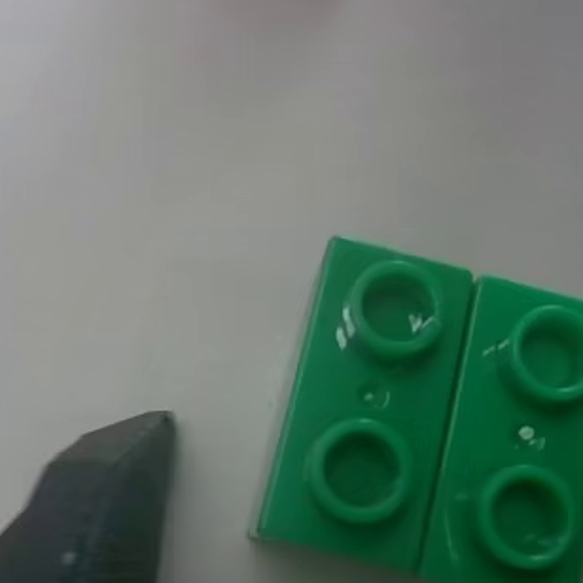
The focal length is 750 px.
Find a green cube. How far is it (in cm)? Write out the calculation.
Location: (360, 443)
Endpoints: (335, 551), (409, 256)
Size in the image = √((409 - 335)² + (551 - 256)²) = 304 px
Physical size ≈ 3.5 cm
Depth = focal length × physical size / size in the image = 750 × 3.5 / 304 = 8.6 cm
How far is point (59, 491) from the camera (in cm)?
7.5
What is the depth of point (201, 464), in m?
0.103
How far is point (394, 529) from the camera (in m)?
0.083
